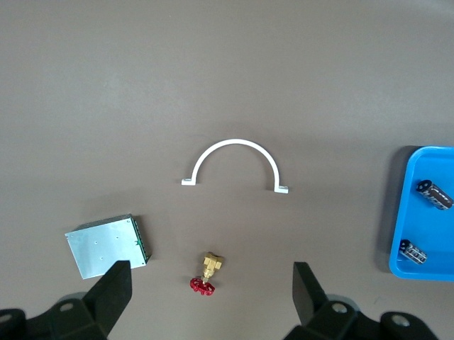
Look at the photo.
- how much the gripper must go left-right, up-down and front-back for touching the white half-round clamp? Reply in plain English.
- It needs 10.5 centimetres right, 0.2 centimetres up and 34.5 centimetres forward.
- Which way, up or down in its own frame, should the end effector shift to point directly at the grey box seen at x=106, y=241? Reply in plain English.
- In the gripper frame, pointing straight at the grey box seen at x=106, y=241 requires the gripper to move down.
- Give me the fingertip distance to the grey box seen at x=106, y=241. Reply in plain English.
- About 41.7 centimetres.
